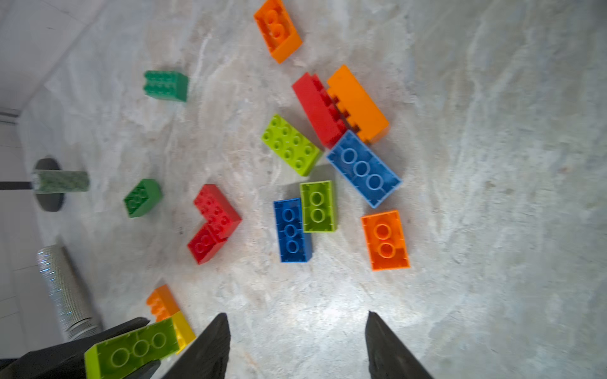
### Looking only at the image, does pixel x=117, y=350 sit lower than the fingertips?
yes

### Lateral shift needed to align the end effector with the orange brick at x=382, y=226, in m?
right by 0.081 m

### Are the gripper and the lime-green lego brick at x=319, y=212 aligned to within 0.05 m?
yes

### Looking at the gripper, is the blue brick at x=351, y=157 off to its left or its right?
right

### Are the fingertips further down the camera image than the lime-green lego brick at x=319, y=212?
yes

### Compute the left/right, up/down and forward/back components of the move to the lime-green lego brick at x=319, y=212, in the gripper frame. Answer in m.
right by 0.024 m; down by 0.021 m; forward by 0.130 m

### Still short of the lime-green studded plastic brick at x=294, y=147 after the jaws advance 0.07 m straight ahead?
yes

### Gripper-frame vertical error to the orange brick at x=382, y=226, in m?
down by 0.021 m

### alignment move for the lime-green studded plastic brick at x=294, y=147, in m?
left by 0.002 m; up by 0.034 m

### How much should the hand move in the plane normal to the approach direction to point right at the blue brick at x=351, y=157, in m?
right by 0.052 m; up by 0.032 m

